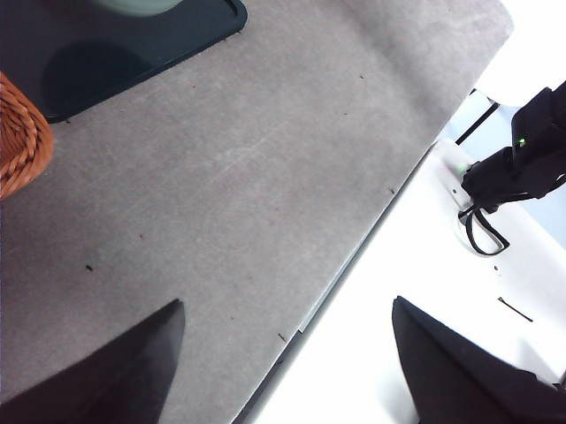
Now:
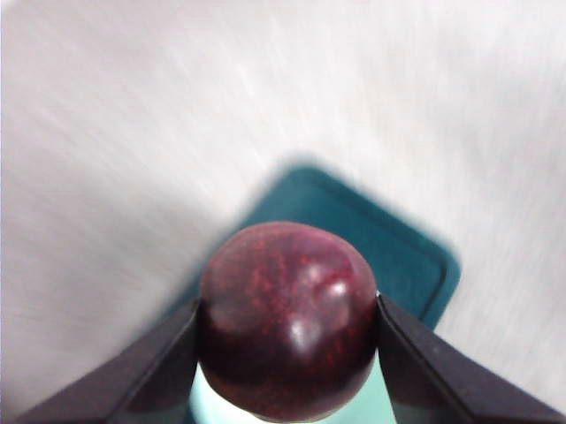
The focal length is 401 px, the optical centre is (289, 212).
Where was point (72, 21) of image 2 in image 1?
out of view
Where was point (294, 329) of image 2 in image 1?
out of view
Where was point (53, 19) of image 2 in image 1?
out of view
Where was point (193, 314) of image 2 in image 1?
on the gripper
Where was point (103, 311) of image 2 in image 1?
out of view
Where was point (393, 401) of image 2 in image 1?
on the gripper
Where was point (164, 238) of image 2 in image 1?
out of view
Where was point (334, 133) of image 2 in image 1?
out of view
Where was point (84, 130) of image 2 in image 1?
out of view
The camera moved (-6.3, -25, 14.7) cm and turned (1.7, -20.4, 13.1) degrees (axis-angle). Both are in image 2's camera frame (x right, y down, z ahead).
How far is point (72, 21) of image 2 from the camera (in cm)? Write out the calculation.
Same point in image 1: out of view, so can't triangulate
Depth ≈ 41.5 cm
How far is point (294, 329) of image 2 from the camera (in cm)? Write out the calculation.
Same point in image 1: out of view, so can't triangulate
Depth ≈ 9.5 cm
